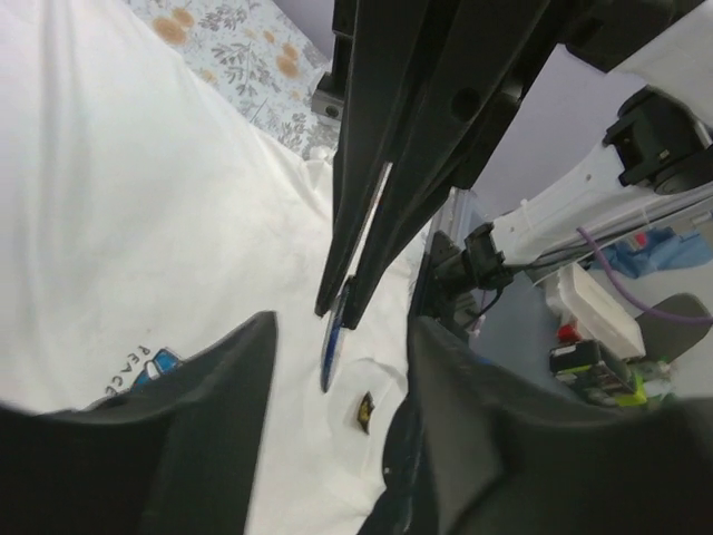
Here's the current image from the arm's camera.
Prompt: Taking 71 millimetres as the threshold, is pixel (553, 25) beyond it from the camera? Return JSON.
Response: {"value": true}

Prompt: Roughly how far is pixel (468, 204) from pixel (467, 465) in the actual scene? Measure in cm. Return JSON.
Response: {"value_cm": 85.9}

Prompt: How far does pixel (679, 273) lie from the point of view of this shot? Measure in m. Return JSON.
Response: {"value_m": 2.144}

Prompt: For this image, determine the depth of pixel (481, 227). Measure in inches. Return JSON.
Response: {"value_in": 25.0}

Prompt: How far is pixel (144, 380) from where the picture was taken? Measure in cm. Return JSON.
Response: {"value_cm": 35.9}

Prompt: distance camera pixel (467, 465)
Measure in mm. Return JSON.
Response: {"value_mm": 76}

